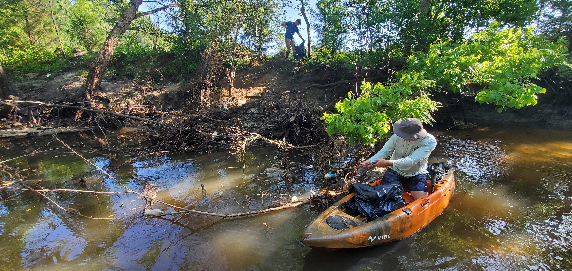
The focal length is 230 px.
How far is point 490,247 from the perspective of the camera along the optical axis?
3.60 meters

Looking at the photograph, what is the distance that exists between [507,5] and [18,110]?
778 inches

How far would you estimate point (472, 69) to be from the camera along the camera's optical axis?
5391 mm

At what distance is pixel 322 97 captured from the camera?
41.4ft

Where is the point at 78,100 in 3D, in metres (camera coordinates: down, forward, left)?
(-1.69, 11.12, 9.97)

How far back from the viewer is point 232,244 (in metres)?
3.71

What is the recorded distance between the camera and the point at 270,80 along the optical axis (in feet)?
45.2

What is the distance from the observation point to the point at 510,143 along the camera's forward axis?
8406 mm

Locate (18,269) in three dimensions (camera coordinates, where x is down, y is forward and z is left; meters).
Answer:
(1.88, 3.24, 3.76)

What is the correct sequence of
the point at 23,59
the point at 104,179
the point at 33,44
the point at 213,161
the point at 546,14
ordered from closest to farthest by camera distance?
1. the point at 104,179
2. the point at 213,161
3. the point at 546,14
4. the point at 23,59
5. the point at 33,44

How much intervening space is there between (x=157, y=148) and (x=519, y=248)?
30.4 feet

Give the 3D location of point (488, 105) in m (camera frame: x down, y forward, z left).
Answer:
(-1.57, 12.25, -10.73)

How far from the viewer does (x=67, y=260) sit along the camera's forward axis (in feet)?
11.2

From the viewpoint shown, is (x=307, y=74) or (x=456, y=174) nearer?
(x=456, y=174)

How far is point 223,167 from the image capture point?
22.5 ft

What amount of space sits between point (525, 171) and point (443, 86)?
315 cm

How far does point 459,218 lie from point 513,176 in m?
3.08

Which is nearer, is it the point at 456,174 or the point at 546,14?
the point at 456,174

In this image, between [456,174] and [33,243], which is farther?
[456,174]

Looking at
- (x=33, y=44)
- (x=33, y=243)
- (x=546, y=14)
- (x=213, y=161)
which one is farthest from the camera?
(x=33, y=44)

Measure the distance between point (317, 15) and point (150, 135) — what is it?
12.8 meters

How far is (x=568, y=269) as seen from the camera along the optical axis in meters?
3.18

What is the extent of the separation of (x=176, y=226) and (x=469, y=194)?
20.0ft
